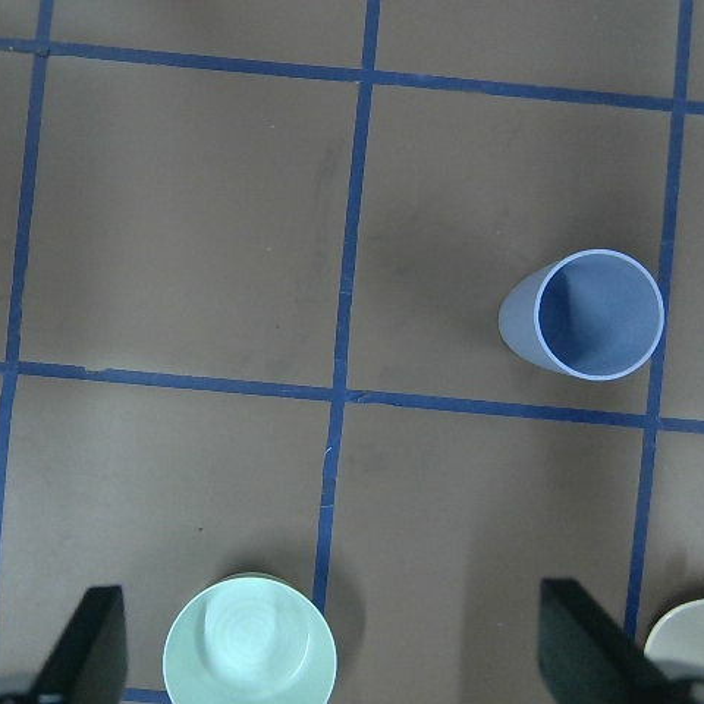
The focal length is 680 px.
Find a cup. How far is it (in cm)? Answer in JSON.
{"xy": [585, 319], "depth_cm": 48.4}
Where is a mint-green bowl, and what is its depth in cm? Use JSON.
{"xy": [250, 641], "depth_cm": 50.8}
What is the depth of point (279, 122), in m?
0.50
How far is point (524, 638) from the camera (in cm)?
51.1
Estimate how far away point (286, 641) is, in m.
0.51
